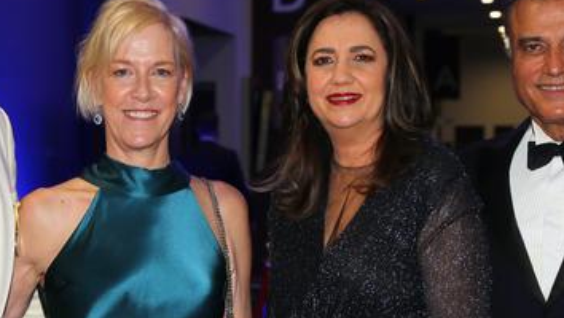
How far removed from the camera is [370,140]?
2.58 metres

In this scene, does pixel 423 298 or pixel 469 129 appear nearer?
pixel 423 298

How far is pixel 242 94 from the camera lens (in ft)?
37.3

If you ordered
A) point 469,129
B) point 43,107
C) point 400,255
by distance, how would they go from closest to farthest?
point 400,255 → point 43,107 → point 469,129

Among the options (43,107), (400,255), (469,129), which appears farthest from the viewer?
(469,129)

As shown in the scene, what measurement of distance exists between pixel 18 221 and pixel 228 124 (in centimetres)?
892

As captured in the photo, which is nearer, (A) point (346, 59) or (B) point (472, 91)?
(A) point (346, 59)

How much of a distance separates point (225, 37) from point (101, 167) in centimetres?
872

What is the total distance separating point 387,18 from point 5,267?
1.01 meters

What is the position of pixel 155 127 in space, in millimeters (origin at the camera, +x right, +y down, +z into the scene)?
(-282, -69, 2502)

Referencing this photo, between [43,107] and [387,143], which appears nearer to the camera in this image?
[387,143]

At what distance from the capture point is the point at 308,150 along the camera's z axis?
2733mm

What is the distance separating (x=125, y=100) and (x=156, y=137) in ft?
0.36

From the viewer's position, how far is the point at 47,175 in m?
7.83

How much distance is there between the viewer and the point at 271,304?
2.66m

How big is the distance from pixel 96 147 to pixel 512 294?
622 cm

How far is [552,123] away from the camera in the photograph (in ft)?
8.55

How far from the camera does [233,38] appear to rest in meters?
11.3

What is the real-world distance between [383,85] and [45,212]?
2.64ft

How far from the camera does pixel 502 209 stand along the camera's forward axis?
258 centimetres

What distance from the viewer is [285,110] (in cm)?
281

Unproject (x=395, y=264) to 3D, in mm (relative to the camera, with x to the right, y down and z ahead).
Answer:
(243, 226, 2390)

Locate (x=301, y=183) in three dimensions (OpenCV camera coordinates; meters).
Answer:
(0.05, 0.06, 2.68)
